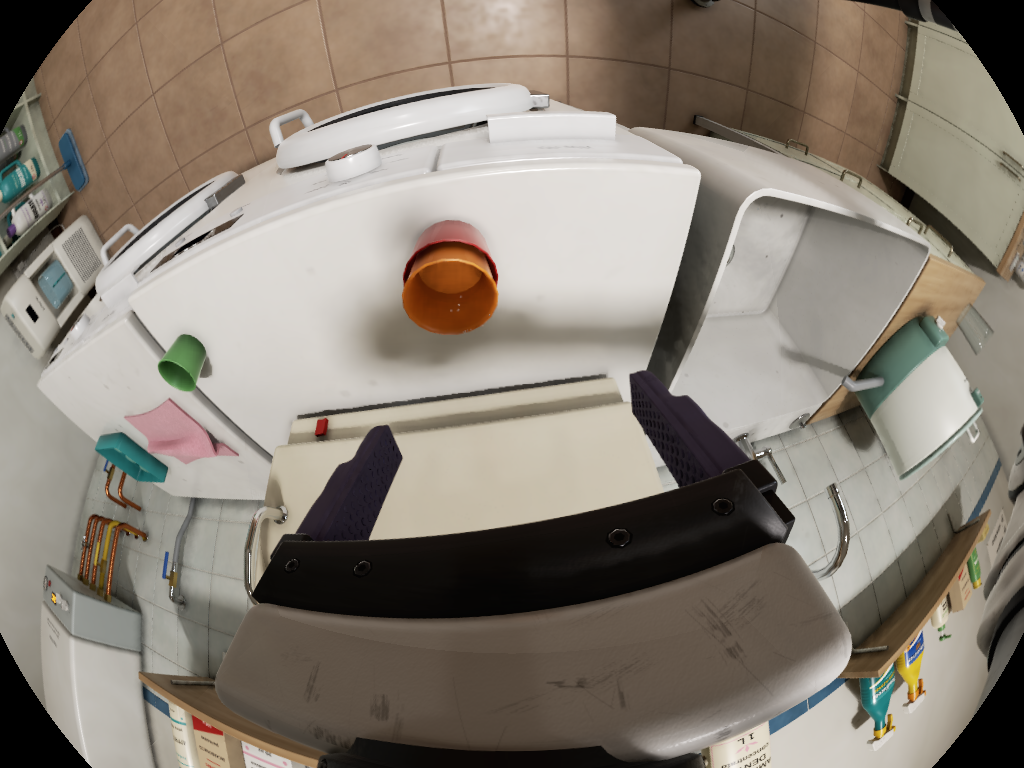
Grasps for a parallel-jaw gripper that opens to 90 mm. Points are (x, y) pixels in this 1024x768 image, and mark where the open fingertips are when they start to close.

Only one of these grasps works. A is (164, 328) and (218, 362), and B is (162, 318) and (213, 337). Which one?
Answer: A

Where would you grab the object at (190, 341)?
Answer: [[166, 326], [218, 366]]

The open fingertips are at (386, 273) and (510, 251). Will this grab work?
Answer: Yes

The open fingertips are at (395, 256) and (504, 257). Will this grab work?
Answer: Yes

